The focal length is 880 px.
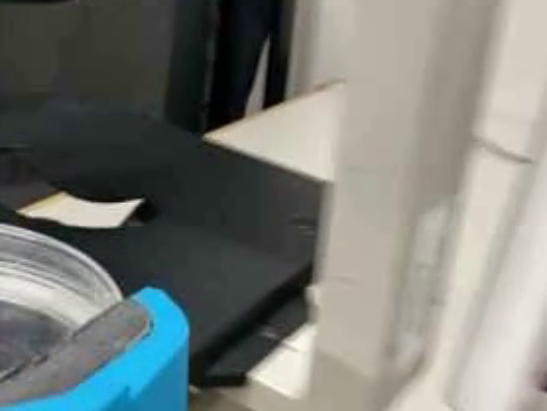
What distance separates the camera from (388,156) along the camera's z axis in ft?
0.73

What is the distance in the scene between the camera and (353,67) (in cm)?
22.1

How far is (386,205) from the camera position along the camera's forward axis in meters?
0.23

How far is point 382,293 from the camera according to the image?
23.7 cm
